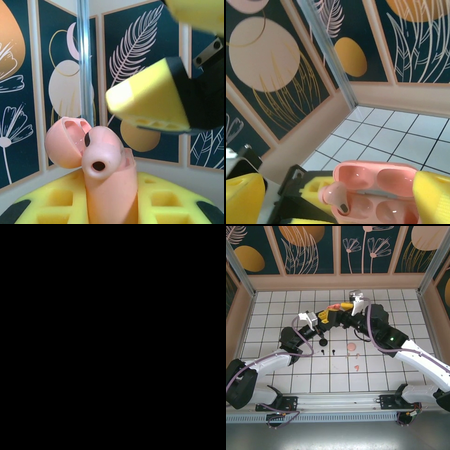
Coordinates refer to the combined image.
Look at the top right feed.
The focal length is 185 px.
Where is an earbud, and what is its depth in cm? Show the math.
Pixel: (336, 196)
Opposite edges: (320, 201), (346, 197)
Size in pixels = sqrt((346 - 320)^2 + (201 - 197)^2) = 26 px
Real size ≈ 1.8 cm
Distance = focal length * real size / size in pixels = 185 * 1.8 / 26 = 12.8 cm
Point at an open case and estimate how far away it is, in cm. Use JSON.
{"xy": [373, 204], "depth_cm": 11.9}
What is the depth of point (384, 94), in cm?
78.0
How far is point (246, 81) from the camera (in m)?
0.626
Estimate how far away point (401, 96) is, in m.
0.723
